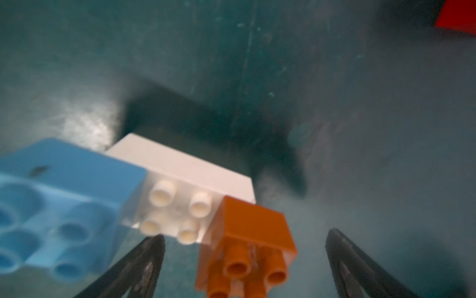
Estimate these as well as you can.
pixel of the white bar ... (179, 165)
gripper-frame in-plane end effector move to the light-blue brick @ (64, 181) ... 5.2 cm left, then 5.7 cm up
